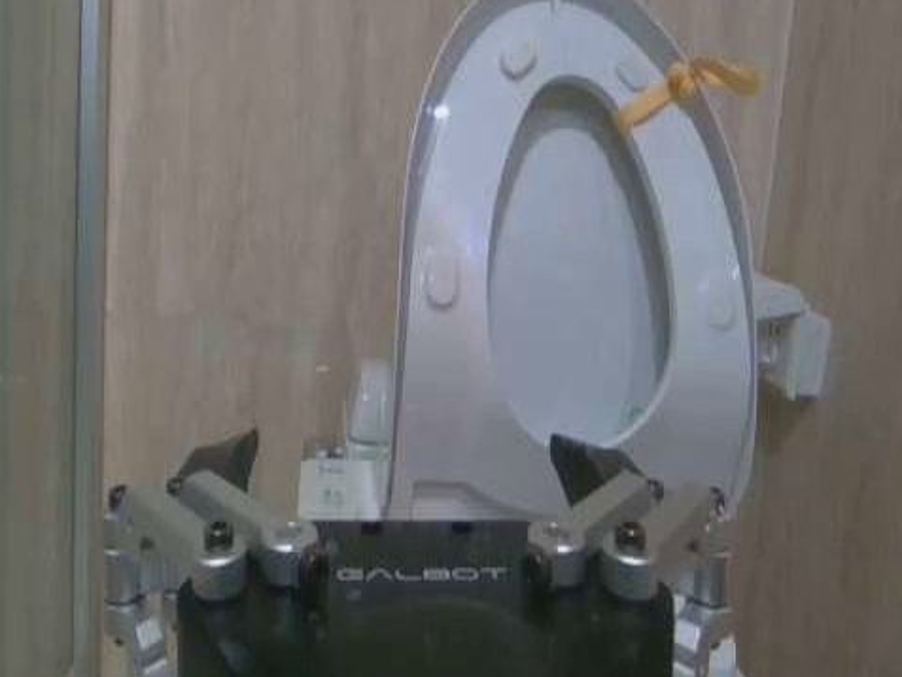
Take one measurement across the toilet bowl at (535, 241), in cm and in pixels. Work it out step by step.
True span: about 35.6 cm
Edges: (403, 241), (747, 241)
Span in pixels = 747 - 403 = 344 px
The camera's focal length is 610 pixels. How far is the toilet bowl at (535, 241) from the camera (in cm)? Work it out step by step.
Distance from the camera = focal length * true span / span in pixels = 610 * 35.6 / 344 = 63.1 cm
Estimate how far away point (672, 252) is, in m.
0.61
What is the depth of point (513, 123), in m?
0.62
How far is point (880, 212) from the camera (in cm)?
80.2
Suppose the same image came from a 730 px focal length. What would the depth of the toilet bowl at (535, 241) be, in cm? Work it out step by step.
Distance from the camera = focal length * true span / span in pixels = 730 * 35.6 / 344 = 75.5 cm
